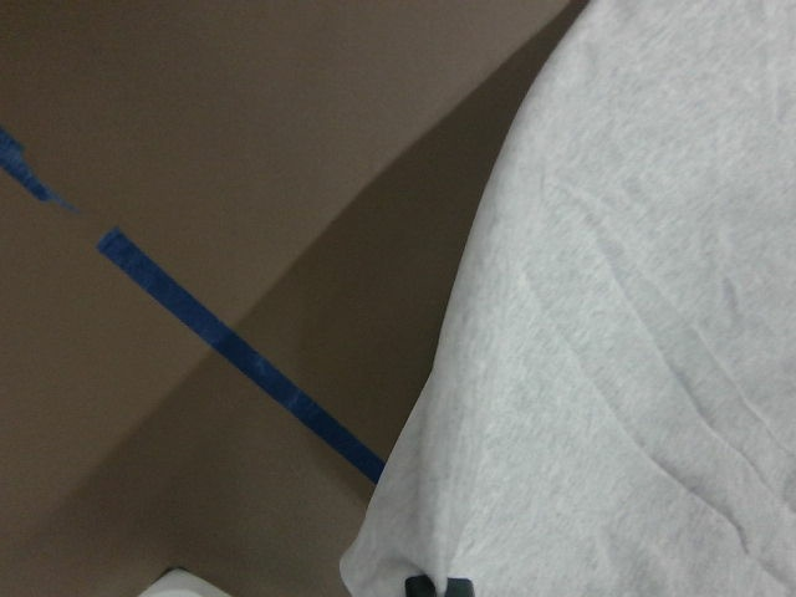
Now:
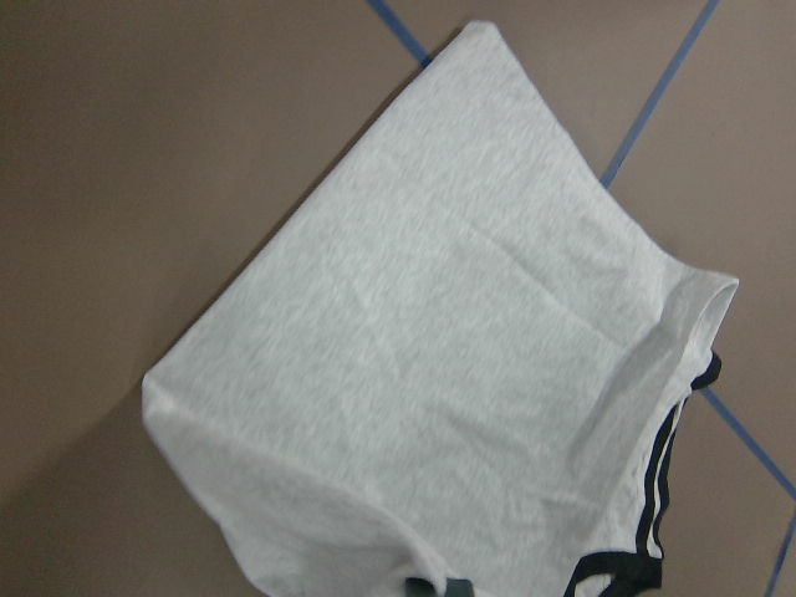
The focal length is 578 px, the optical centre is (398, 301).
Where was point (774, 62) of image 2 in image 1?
out of view
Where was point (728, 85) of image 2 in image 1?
out of view
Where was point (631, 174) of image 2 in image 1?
out of view
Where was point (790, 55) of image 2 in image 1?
out of view
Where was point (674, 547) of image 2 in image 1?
out of view
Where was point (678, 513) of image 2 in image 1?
out of view
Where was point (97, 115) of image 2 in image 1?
out of view
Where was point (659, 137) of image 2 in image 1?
out of view
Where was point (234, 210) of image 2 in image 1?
out of view
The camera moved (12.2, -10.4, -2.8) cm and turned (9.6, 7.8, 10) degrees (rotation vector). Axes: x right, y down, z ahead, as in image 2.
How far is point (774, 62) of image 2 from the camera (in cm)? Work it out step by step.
Match in image 1: out of view, so can't triangulate
Depth by eye: about 58.5 cm
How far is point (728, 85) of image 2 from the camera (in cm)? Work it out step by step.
Match in image 1: out of view, so can't triangulate
Depth by eye: about 54.6 cm
